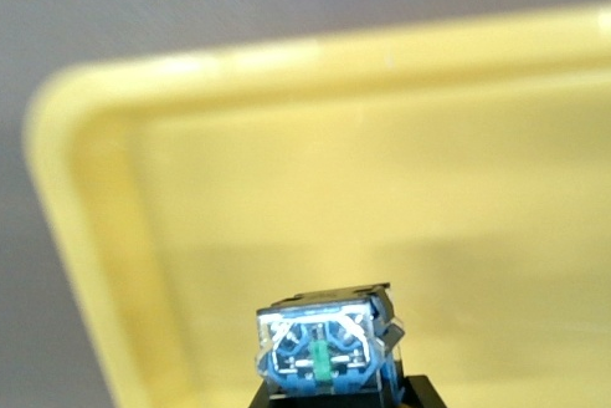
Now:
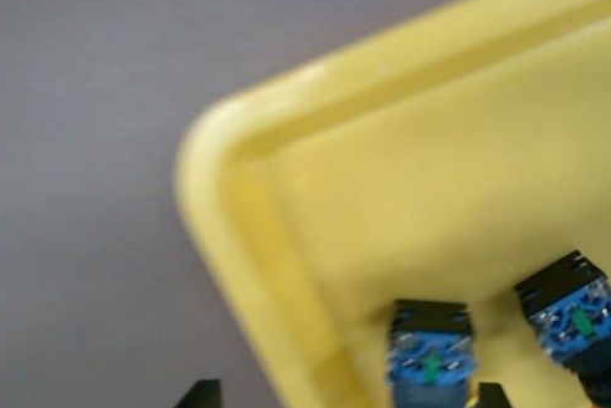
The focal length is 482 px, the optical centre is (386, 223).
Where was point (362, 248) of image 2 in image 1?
[206, 233]
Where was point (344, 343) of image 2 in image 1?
[176, 316]
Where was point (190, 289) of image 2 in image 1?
[37, 231]
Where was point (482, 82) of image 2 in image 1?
[341, 112]
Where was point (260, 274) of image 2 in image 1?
[95, 234]
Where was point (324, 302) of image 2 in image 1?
[163, 274]
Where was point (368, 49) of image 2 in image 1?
[227, 56]
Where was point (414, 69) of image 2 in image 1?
[268, 85]
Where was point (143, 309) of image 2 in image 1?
out of view
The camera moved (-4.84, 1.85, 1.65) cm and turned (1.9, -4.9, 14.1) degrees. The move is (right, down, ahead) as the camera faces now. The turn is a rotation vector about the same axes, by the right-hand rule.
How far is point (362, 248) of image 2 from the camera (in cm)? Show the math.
Match in image 1: (206, 233)
Lens distortion: small
Without the rotation = (206, 233) rotated by (-1.9, 4.9, -14.1) degrees = (260, 286)
Shift in x = 260 - 362 = -102 px
Pixels from centre = 260 - 386 = -126 px
Depth = (focal length * move right - pixels from centre * move ahead) / shift = (482 * (-4.84) - (-126) * 1.65) / (-102) = (-2332.88 - (-207.9)) / (-102) = -2124.98 / (-102) = 20.8 cm
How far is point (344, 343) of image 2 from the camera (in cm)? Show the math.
Match in image 1: (176, 316)
Lens distortion: small
Without the rotation = (176, 316) rotated by (-1.9, 4.9, -14.1) degrees = (251, 372)
Shift in x = 251 - 344 = -93 px
Pixels from centre = 251 - 386 = -135 px
Depth = (focal length * move right - pixels from centre * move ahead) / shift = (482 * (-4.84) - (-135) * 1.65) / (-93) = (-2332.88 - (-222.75)) / (-93) = -2110.13 / (-93) = 22.7 cm
